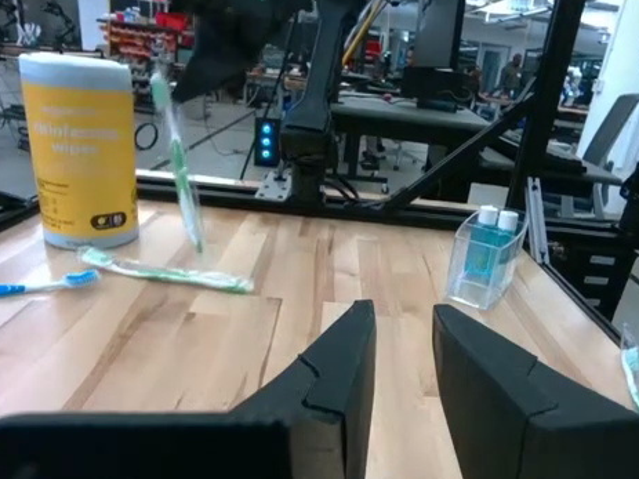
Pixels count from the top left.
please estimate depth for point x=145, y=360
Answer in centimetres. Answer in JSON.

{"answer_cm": 33.7}

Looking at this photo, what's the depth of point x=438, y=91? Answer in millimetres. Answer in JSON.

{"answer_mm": 1123}

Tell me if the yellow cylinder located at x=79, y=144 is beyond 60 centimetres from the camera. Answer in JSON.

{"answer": false}

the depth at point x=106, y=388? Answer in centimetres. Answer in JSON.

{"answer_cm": 31.4}

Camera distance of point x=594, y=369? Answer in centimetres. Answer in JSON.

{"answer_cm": 36.2}

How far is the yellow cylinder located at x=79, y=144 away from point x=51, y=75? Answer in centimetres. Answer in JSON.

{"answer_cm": 6.4}

